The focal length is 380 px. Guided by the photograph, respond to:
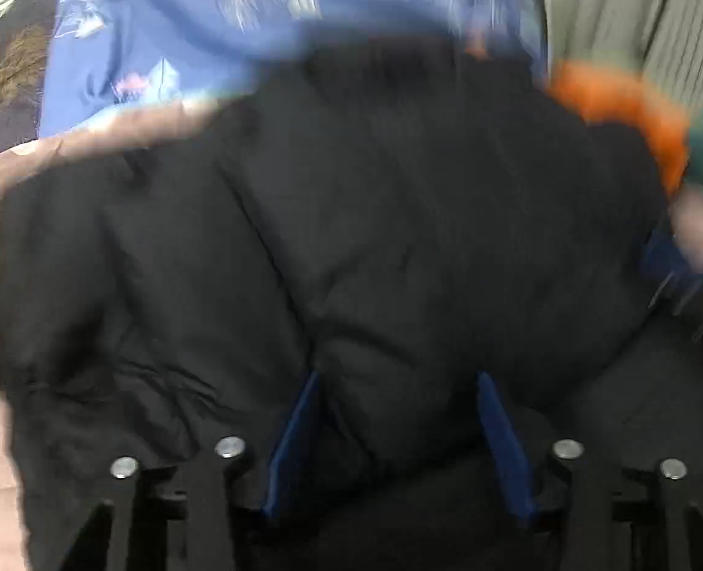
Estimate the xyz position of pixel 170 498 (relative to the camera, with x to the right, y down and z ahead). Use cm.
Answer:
(-3.9, 4.4, 6.3)

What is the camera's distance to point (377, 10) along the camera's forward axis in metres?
0.815

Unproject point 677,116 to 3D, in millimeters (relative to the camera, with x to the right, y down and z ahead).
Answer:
(428, -231, 324)

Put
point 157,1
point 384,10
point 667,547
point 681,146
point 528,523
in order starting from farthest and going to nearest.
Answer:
point 384,10, point 157,1, point 681,146, point 528,523, point 667,547

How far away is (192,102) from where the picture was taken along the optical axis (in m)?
0.608

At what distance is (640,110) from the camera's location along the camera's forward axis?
318 millimetres

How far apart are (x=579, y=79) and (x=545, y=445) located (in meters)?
0.495

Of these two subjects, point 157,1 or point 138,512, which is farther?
point 157,1

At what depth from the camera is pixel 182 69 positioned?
74.8 cm

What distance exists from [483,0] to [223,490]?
1271 millimetres

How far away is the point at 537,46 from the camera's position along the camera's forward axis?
0.941 metres

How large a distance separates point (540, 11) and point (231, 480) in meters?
1.433

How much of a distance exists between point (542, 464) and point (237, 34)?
1.009 meters

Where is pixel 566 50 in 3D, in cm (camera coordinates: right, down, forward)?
(79.7, -91.6, 107.0)

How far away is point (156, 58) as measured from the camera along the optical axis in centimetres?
72.0

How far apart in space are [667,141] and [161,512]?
557 millimetres

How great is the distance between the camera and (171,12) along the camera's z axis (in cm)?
68.7

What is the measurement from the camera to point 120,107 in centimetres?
61.9

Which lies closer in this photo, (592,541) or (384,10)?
(592,541)

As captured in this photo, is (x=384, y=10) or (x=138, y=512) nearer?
(x=138, y=512)

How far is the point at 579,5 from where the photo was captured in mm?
1002

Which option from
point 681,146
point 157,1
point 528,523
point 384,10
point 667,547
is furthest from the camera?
point 384,10

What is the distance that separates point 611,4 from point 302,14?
3.788 ft
